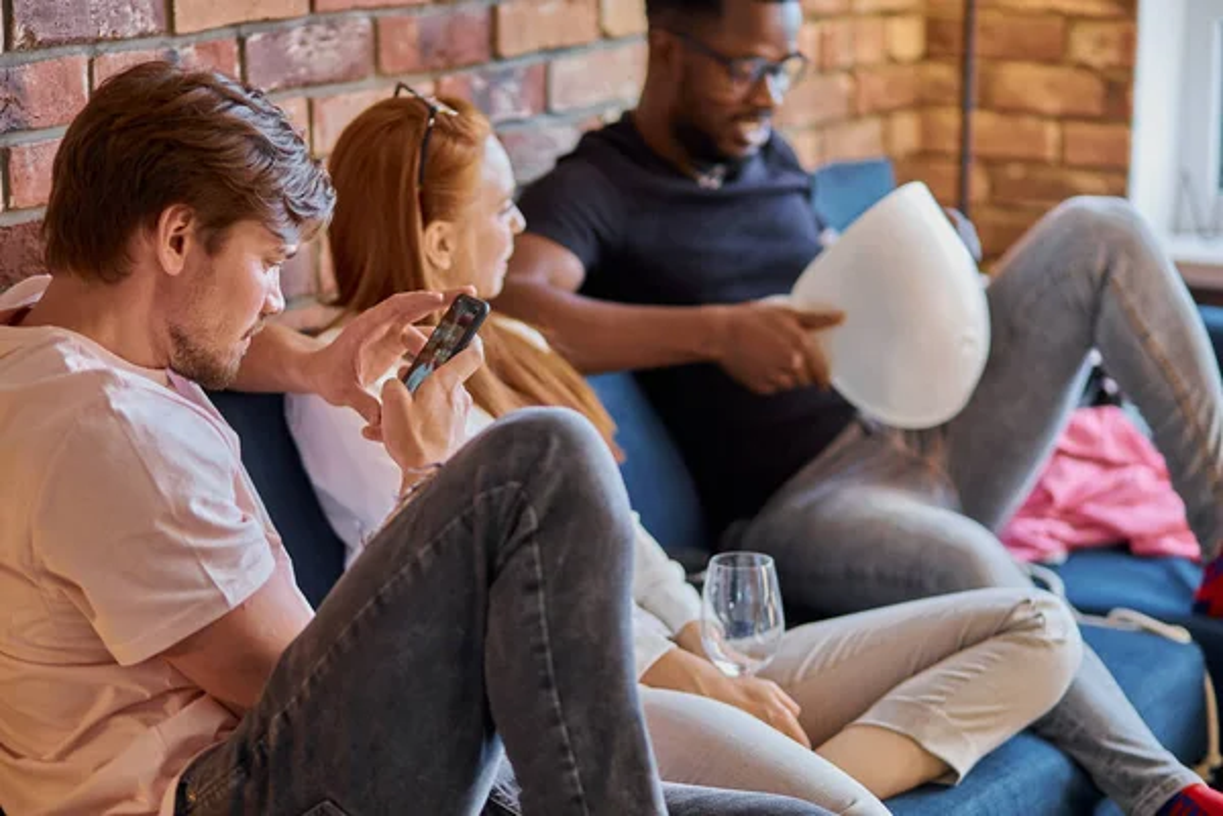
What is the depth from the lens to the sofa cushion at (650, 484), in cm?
256.6
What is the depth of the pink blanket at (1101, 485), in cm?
282.6
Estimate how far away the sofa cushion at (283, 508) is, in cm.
202.5
